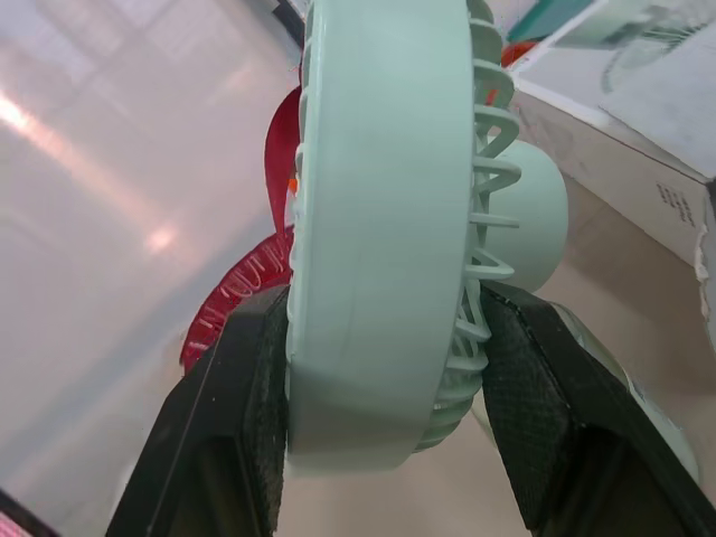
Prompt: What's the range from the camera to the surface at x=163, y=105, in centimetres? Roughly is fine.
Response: 65 centimetres

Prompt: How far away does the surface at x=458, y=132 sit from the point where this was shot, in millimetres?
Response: 68 millimetres

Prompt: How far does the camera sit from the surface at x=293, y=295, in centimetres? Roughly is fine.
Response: 7 centimetres

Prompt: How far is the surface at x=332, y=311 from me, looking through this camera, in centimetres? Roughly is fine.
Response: 7 centimetres

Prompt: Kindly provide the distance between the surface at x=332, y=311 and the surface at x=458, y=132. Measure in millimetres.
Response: 34 millimetres

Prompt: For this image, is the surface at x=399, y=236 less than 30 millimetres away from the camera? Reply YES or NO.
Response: NO

